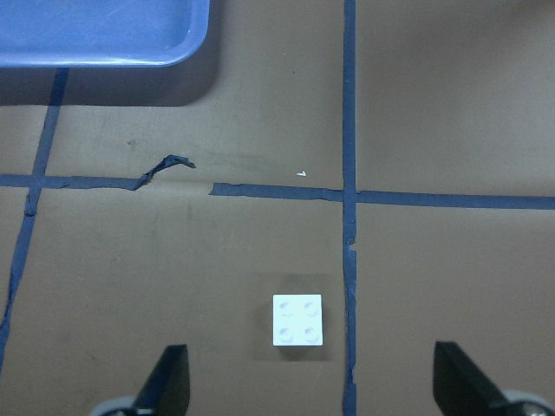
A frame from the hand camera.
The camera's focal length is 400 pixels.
[INFO] Up or down in image to aim the gripper at the blue tray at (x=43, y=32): up
[INFO] the blue tray axial distance ahead of gripper: 20.5 centimeters
[INFO] the blue tray left/right of gripper: left
